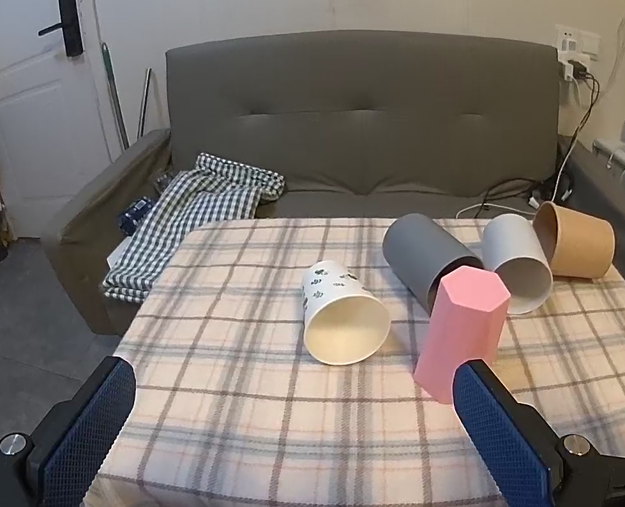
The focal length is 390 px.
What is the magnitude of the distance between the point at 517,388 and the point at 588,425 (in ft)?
0.25

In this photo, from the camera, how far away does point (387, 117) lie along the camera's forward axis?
1003 mm

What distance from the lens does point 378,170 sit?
1.06m

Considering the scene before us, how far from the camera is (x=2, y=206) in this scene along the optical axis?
1540mm

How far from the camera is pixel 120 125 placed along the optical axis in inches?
44.58

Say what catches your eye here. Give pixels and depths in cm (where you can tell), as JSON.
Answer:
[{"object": "dark grey cup", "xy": [419, 256], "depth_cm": 36.6}, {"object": "plaid-covered table", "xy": [242, 407], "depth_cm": 29.5}, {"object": "pink hexagonal cup", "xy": [464, 331], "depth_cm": 25.2}, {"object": "checked cloth", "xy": [193, 222]}, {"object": "grey sofa", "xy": [359, 132], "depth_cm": 103.0}, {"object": "tan cup", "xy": [574, 241], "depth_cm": 36.1}]

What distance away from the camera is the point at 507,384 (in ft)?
0.96

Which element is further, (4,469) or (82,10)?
(82,10)

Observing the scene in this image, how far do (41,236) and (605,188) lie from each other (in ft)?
4.38

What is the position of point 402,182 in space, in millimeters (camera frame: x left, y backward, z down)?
(-252, -1065, -199)

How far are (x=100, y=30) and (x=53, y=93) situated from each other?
0.35 m

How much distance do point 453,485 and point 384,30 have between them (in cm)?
111.5

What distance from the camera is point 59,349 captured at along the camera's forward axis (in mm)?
1033

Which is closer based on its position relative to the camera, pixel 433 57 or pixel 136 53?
pixel 433 57

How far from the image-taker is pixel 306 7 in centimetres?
98.1

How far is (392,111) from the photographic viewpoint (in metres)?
0.99

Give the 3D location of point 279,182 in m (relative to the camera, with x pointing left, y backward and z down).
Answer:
(0.092, -1.078, -0.197)

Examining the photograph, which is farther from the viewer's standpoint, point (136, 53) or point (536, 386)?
point (136, 53)
